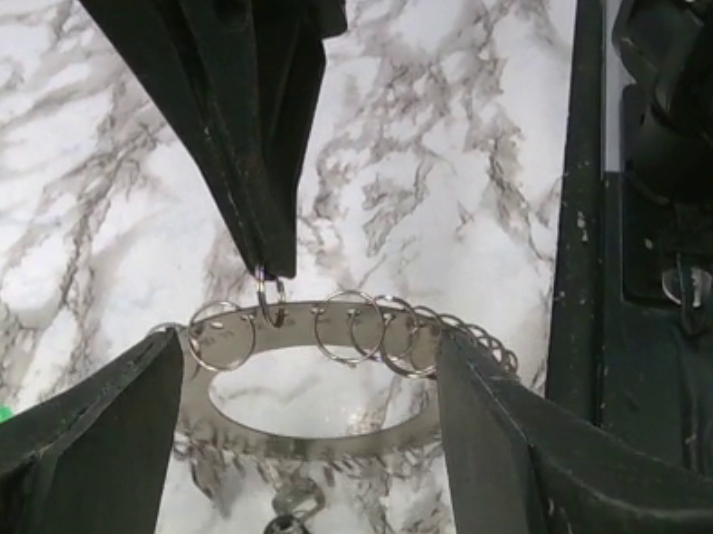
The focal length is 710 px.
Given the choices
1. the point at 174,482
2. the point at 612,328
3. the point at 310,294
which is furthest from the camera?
the point at 310,294

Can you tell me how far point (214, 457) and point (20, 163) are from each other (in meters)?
0.311

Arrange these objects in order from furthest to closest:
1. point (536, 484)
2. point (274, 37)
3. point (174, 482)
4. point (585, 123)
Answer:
point (585, 123) > point (174, 482) > point (274, 37) > point (536, 484)

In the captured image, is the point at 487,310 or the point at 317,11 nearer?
the point at 317,11

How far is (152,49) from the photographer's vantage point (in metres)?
0.180

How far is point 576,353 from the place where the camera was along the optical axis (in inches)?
15.93

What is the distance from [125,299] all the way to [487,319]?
0.227 meters

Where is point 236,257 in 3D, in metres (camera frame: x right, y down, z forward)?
(-0.079, -0.006, 0.465)

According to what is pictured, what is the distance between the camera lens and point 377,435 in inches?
14.73

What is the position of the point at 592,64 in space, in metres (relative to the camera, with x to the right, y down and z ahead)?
(0.188, -0.162, 0.566)

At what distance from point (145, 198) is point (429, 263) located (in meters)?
0.213

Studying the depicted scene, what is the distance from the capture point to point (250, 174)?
19.7cm

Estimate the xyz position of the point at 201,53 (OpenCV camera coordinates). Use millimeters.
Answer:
(-40, -55, 180)

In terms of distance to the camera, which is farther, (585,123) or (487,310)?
(585,123)

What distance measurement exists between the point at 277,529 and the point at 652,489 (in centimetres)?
30.3

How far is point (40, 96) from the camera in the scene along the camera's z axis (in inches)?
23.66

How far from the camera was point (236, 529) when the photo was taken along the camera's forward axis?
35.1cm

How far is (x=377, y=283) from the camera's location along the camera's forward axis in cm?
44.2

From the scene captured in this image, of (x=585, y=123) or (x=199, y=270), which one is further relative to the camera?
(x=585, y=123)

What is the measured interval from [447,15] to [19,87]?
1.258 ft

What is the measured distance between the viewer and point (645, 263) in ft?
1.401

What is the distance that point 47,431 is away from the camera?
91 millimetres

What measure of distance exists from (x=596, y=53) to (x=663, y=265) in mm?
228
